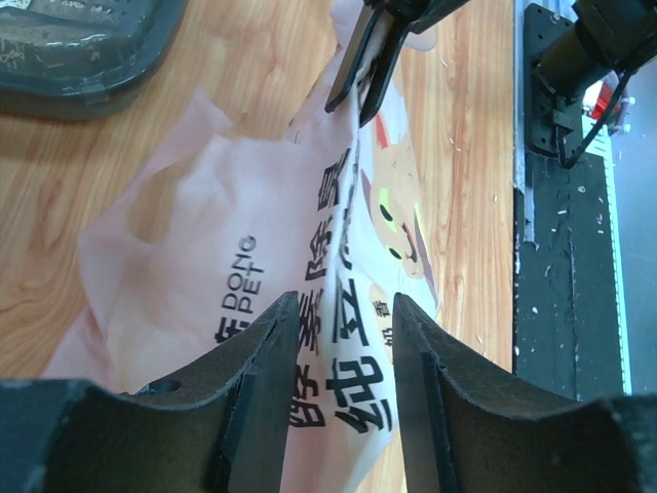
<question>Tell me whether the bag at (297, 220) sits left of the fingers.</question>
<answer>yes</answer>
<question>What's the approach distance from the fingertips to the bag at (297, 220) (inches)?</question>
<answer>2 inches forward.</answer>
